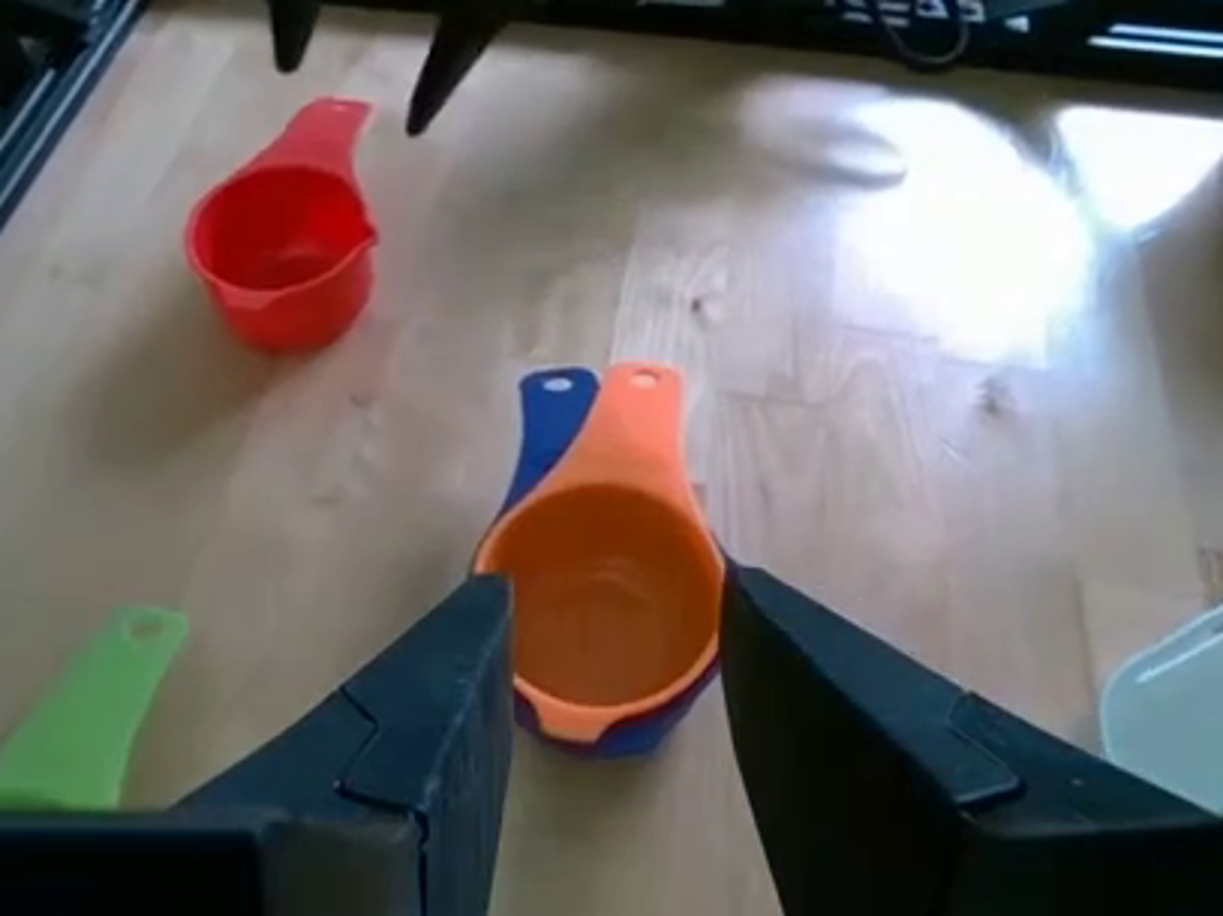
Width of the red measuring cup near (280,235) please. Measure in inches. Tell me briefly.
Around 2.9 inches, I'd say.

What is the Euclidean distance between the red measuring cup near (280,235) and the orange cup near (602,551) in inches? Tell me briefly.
8.7 inches or so.

